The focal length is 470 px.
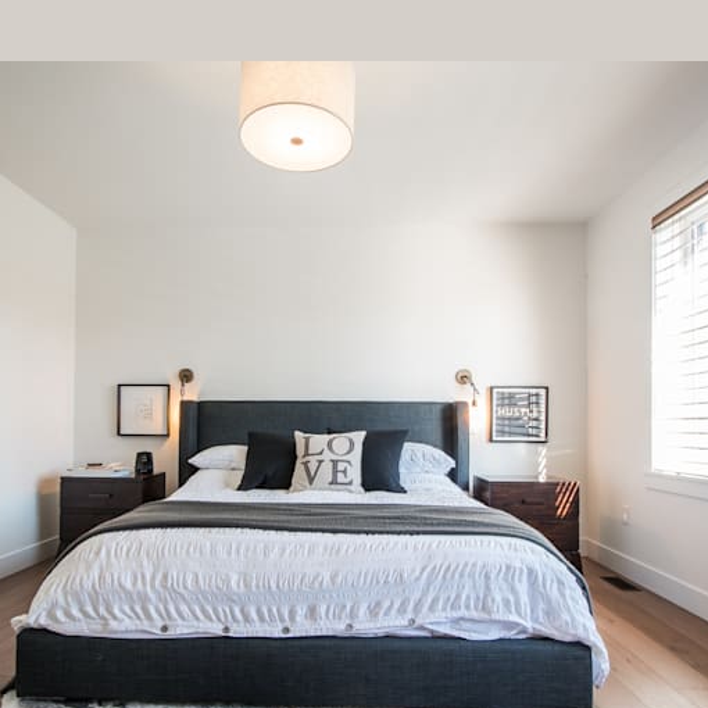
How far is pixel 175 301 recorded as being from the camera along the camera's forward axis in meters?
3.74

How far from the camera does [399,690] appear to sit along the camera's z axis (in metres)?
1.45

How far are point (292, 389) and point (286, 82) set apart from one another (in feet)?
7.42

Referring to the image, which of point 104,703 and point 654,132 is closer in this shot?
point 104,703

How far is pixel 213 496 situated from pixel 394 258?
2.31 metres

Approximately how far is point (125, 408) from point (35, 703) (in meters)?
2.43

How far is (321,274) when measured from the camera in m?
3.81

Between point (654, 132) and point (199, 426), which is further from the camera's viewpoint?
point (199, 426)

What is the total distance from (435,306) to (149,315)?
2261mm

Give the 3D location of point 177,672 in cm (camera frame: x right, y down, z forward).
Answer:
(-60, 108, 142)

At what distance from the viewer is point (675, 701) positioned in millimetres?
1617

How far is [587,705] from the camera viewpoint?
1.47 m

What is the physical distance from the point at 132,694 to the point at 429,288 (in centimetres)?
321

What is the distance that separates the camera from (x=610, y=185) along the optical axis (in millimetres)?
3389

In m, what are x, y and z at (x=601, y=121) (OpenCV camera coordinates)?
(1.22, -1.13, 2.66)

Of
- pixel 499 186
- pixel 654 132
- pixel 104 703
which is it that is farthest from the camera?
pixel 499 186

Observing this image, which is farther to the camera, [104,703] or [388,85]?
[388,85]

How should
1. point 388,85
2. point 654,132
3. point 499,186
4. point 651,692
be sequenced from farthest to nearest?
point 499,186, point 654,132, point 388,85, point 651,692

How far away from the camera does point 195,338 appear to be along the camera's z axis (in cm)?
371

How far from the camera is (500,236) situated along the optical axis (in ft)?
12.9

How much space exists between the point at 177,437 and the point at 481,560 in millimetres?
2736

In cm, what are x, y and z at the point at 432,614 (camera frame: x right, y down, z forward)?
(26, 88, 150)

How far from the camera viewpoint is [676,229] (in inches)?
119
